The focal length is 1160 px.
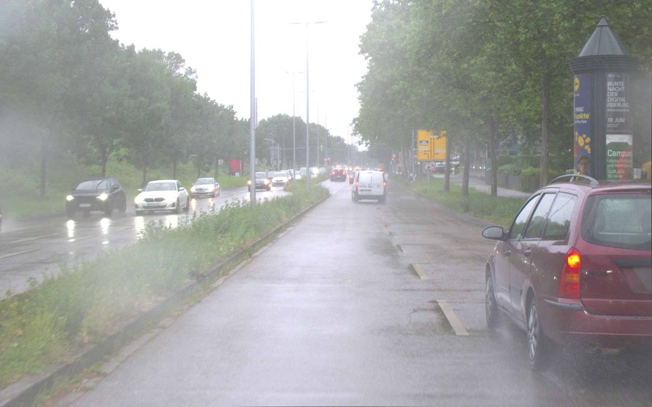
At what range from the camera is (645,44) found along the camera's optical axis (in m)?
34.5

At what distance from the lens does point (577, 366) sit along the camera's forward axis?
7831 mm

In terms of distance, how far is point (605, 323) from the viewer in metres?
7.58

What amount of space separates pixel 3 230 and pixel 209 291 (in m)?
21.3

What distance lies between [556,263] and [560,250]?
2.29 ft

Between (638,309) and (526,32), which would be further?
(526,32)

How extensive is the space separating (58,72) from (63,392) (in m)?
44.1

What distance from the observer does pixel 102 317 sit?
993cm

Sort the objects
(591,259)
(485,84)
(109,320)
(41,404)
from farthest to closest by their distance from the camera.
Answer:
(485,84) > (109,320) > (591,259) > (41,404)

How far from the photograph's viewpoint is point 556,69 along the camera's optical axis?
35612 mm

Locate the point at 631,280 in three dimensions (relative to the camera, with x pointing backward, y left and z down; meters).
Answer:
(-7.65, -2.02, 0.53)

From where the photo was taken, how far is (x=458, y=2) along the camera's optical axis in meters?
35.3

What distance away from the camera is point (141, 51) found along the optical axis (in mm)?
79185

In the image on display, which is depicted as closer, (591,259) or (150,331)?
(591,259)

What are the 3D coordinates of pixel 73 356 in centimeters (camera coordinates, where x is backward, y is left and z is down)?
(-842, 181, 113)

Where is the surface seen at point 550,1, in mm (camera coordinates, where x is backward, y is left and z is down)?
(-34752, -6775, -5892)

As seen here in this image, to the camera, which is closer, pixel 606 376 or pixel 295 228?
pixel 606 376

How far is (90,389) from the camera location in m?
8.05

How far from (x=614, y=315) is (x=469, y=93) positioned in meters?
50.0

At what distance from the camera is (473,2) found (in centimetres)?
3535

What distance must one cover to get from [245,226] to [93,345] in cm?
1174

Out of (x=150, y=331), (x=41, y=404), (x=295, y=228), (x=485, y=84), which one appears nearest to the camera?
(x=41, y=404)

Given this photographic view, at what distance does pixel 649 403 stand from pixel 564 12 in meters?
28.7
